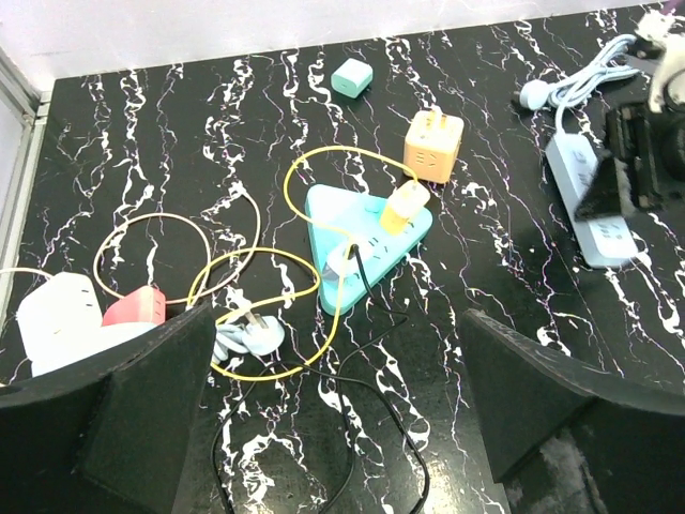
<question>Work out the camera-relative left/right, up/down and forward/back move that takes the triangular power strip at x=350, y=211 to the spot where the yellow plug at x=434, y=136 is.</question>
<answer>Right: 9.3 centimetres, up: 8.7 centimetres, forward: 2.9 centimetres.</answer>
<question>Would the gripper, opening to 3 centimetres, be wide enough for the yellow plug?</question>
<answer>No.</answer>
